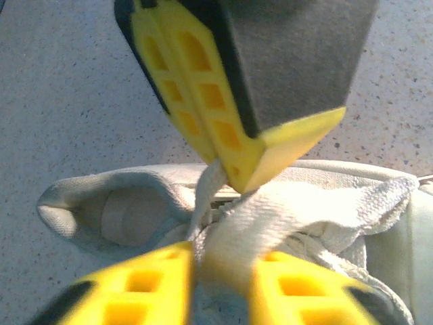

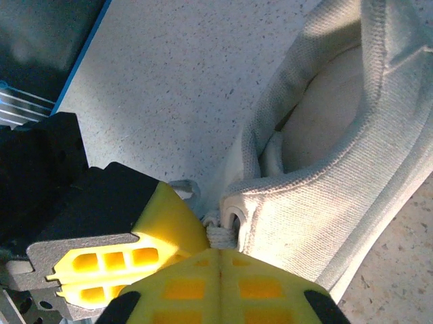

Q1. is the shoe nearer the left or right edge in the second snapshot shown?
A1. right

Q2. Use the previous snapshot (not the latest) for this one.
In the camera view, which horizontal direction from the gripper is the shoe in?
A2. right

